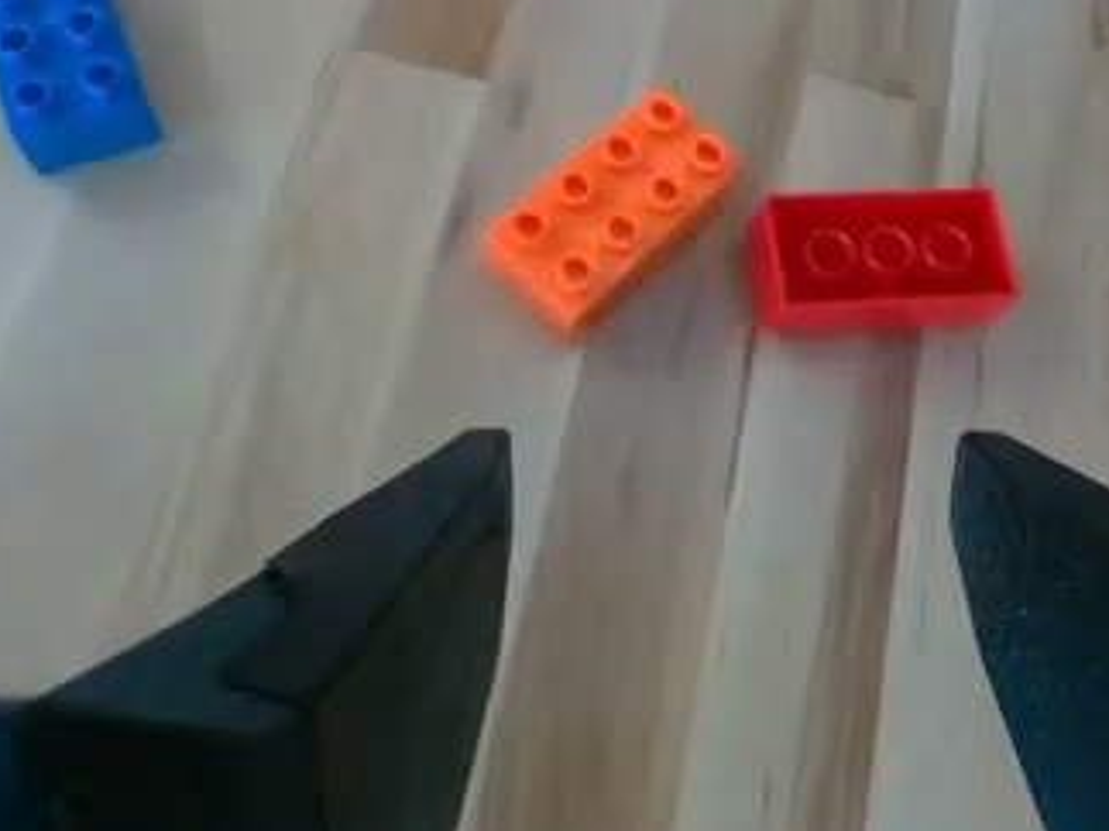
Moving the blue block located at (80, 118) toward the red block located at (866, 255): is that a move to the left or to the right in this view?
Right

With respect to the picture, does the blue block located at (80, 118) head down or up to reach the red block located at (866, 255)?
Down

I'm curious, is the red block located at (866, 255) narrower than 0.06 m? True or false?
True

